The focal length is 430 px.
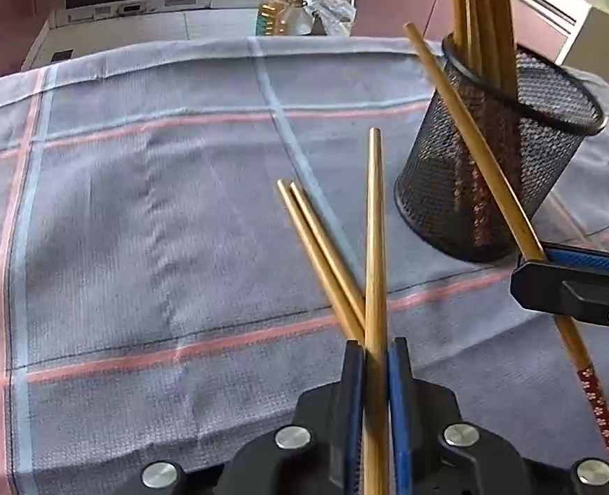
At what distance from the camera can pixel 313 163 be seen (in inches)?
10.00

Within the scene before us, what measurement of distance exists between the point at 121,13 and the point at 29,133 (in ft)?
7.37

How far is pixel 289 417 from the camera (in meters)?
0.16

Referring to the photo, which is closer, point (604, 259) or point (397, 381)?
point (397, 381)

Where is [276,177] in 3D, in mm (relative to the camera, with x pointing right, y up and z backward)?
(-16, 39, -242)

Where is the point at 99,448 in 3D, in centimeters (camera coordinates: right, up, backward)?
(-7.9, -7.3, -13.6)

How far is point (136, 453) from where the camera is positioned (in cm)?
13.8

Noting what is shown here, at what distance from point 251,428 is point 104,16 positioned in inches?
96.59

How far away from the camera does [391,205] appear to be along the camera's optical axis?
243 mm

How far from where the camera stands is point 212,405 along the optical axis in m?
0.16

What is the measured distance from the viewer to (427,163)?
0.693ft

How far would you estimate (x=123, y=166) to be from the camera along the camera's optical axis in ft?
0.75

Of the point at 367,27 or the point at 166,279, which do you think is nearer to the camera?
the point at 166,279

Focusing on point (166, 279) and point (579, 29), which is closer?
point (166, 279)

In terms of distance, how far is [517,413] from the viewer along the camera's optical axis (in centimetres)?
16.7

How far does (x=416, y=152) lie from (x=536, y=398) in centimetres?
14.1

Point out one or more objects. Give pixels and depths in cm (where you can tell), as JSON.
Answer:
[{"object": "checked tablecloth", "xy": [19, 224], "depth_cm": 19.1}, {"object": "mesh holder", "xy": [535, 153]}]

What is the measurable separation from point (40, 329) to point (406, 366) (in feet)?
0.50
